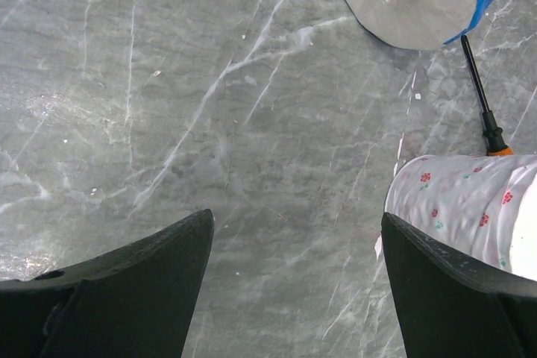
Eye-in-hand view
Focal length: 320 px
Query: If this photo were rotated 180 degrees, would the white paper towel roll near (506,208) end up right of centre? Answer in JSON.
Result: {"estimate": "no"}
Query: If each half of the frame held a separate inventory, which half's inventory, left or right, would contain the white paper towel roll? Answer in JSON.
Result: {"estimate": "right"}
